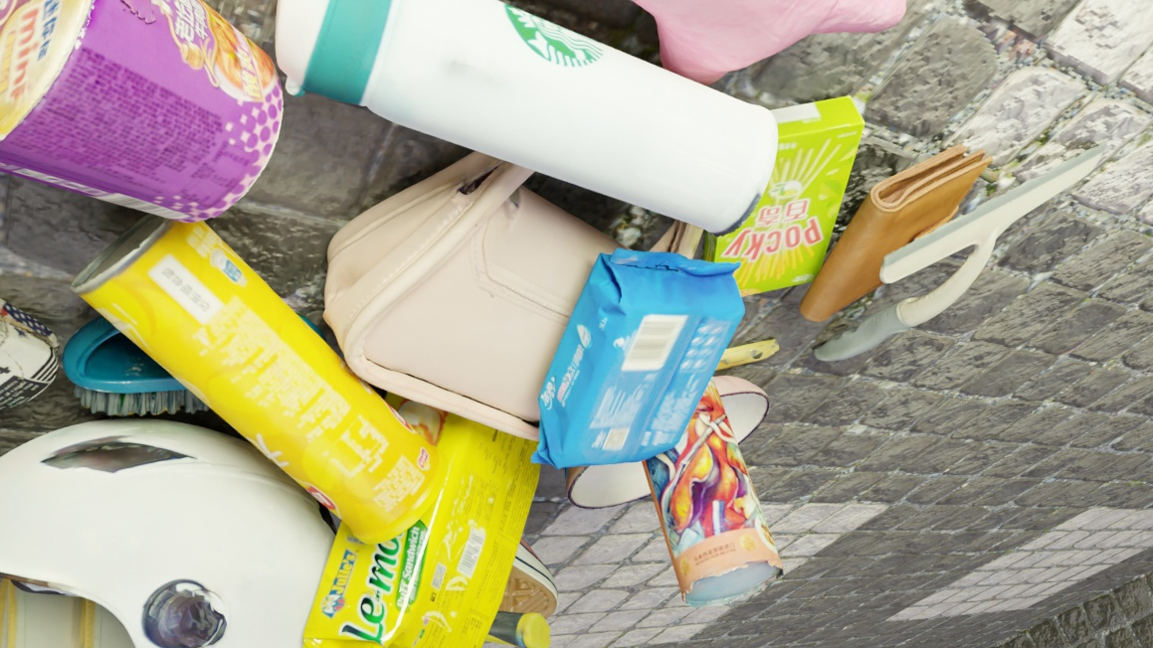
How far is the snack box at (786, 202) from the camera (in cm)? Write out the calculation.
Opposite edges: (846, 96), (742, 295)
Actual span across the view ≈ 14.7 cm
Span in the image = sqrt((846 - 742)^2 + (295 - 96)^2) = 225 px
Focal length ≈ 910 px
Depth = focal length * actual span / span in the image = 910 * 14.7 / 225 = 59.5 cm
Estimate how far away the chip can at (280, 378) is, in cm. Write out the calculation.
Opposite edges: (119, 238), (427, 506)
Actual span across the view ≈ 22.6 cm
Span in the image = sqrt((427 - 119)^2 + (506 - 238)^2) = 408 px
Depth = focal length * actual span / span in the image = 910 * 22.6 / 408 = 50.4 cm
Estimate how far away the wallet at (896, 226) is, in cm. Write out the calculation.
Opposite edges: (803, 316), (982, 150)
Actual span across the view ≈ 16.9 cm
Span in the image = sqrt((982 - 803)^2 + (316 - 150)^2) = 244 px
Depth = focal length * actual span / span in the image = 910 * 16.9 / 244 = 63.0 cm
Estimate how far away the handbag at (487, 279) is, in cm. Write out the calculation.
Opposite edges: (331, 238), (562, 334)
Actual span across the view ≈ 14.8 cm
Span in the image = sqrt((562 - 331)^2 + (334 - 238)^2) = 250 px
Depth = focal length * actual span / span in the image = 910 * 14.8 / 250 = 53.9 cm
